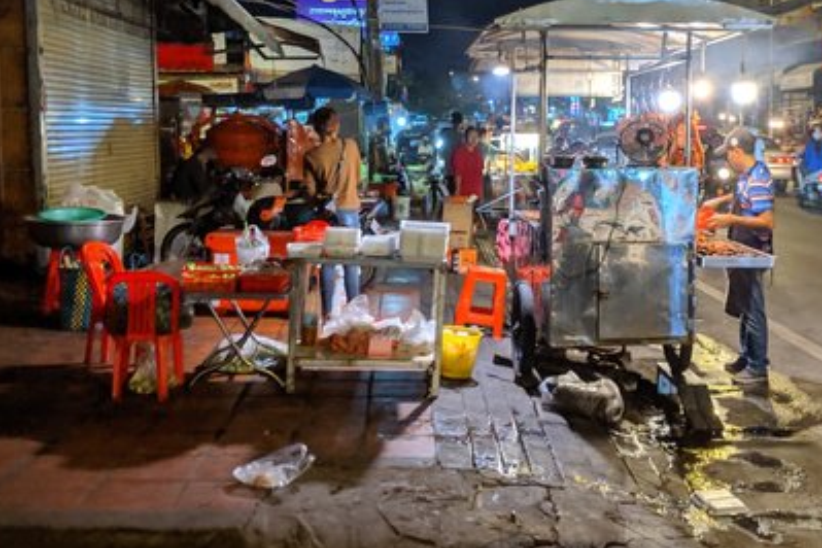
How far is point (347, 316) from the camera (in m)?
6.18
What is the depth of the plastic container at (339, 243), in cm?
598.0
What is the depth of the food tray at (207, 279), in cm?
612.9
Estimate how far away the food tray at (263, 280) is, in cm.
610.2
